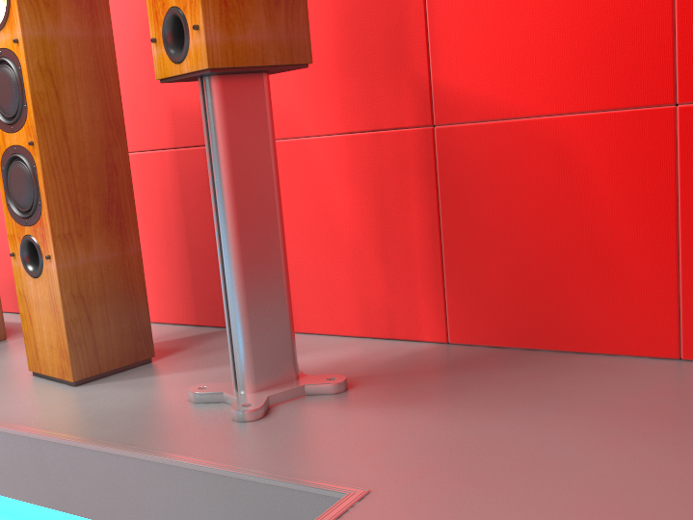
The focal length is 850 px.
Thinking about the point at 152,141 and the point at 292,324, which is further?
the point at 152,141

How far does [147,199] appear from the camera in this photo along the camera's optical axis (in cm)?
241

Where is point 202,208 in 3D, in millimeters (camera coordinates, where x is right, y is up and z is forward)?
(-390, 140, 2307)

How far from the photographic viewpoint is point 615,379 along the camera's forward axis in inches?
65.0

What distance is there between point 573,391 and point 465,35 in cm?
78

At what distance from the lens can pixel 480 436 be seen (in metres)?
1.42

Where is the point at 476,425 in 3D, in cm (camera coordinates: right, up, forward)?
(22, -28, 147)

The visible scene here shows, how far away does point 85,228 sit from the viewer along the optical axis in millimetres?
1894

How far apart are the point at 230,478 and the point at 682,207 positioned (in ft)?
3.28

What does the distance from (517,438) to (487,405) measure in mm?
168

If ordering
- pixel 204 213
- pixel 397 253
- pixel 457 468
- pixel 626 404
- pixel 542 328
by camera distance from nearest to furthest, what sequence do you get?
pixel 457 468, pixel 626 404, pixel 542 328, pixel 397 253, pixel 204 213

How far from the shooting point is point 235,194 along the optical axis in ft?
5.29

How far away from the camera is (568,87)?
1.75m

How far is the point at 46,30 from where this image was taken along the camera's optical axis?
181 centimetres

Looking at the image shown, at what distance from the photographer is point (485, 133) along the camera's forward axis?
1.86 meters

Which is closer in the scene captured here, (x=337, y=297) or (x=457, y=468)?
(x=457, y=468)

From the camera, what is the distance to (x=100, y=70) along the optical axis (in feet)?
6.26

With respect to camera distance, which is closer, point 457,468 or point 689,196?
point 457,468

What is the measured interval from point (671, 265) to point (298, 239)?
0.88m

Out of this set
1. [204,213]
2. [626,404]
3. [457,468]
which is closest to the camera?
[457,468]

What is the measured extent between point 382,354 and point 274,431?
497mm

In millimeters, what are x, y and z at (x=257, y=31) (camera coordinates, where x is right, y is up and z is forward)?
(-160, 411, 1538)

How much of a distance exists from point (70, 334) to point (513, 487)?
109 centimetres
